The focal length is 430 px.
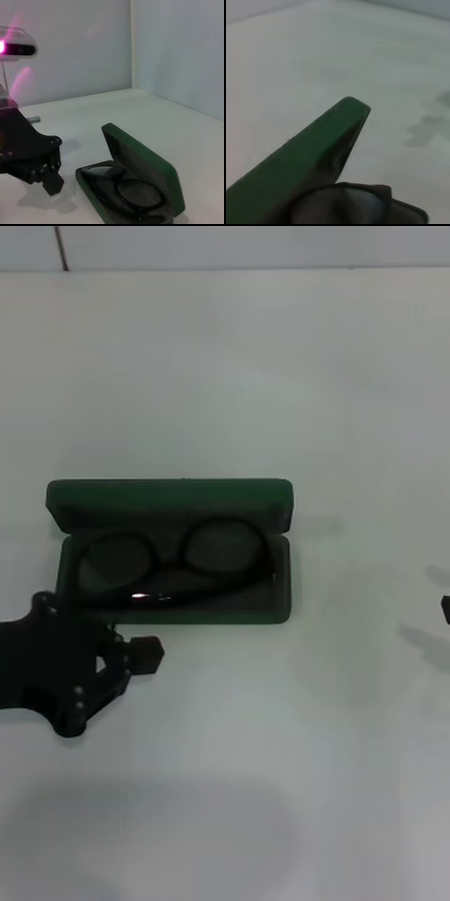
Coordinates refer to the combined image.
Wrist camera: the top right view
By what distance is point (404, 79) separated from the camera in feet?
1.647

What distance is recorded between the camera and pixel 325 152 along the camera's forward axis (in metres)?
0.206

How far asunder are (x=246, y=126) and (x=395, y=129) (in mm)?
129

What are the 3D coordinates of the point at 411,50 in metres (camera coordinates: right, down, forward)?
(0.105, -0.088, 0.605)

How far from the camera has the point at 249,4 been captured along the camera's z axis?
616 millimetres

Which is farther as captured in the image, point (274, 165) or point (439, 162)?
point (439, 162)

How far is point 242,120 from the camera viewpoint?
1.233 feet

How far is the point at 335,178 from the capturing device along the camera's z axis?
0.910 feet

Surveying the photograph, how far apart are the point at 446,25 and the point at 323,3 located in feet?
0.727

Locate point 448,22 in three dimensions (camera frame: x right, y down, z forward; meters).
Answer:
(0.203, -0.166, 0.783)

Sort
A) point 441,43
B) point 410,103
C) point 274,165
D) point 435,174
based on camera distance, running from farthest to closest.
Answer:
1. point 441,43
2. point 410,103
3. point 435,174
4. point 274,165

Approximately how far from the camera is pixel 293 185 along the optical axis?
0.594 feet

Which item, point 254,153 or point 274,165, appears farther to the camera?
point 254,153

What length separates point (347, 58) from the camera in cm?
54.3

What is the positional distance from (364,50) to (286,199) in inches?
16.54

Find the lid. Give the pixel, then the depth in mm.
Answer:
[281, 175], 183 mm

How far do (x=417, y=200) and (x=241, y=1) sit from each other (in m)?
0.407

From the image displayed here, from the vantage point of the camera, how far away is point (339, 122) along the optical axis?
228 mm
